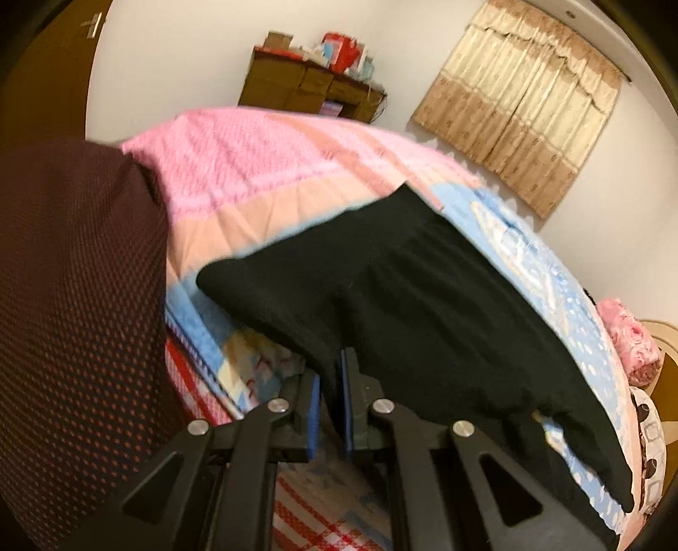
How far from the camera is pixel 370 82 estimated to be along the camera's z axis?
5.712 feet

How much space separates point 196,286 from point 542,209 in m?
2.427

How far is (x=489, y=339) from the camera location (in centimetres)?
18.8

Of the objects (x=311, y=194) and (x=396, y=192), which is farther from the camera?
(x=396, y=192)

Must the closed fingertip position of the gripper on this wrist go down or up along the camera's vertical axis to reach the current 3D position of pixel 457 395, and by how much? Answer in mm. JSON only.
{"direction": "down", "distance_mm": 35}

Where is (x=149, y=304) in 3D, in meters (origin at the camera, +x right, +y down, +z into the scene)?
(-0.085, 0.007, 0.100)

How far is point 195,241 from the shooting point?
0.156 meters

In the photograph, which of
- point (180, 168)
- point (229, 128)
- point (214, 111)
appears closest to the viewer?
point (180, 168)

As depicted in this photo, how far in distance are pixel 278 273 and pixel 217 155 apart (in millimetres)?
157

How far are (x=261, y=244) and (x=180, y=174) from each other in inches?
4.03

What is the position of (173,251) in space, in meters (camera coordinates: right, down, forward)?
(-0.102, -0.025, 0.145)

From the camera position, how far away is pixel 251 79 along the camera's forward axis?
4.526 ft

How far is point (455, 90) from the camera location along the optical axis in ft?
5.047

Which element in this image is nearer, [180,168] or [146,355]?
[146,355]

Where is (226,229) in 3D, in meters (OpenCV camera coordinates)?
(-0.076, -0.043, 0.173)

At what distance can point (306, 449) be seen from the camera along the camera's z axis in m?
0.064

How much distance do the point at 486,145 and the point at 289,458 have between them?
2.395 m

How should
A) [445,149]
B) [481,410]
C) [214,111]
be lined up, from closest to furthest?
[481,410], [214,111], [445,149]

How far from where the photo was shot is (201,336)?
128 mm

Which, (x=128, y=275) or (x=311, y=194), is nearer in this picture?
(x=128, y=275)

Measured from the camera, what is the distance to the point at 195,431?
2.43 inches

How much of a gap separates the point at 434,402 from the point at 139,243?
0.197 m

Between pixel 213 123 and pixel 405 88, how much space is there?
8.008ft

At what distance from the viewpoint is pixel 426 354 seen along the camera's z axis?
0.524 ft

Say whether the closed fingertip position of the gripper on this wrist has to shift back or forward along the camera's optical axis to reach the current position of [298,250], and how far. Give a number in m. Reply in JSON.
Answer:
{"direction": "forward", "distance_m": 0.050}

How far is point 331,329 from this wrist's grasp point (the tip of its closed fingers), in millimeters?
24

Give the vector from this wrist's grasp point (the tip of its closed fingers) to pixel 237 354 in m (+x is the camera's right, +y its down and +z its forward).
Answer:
(-0.052, 0.001, 0.005)
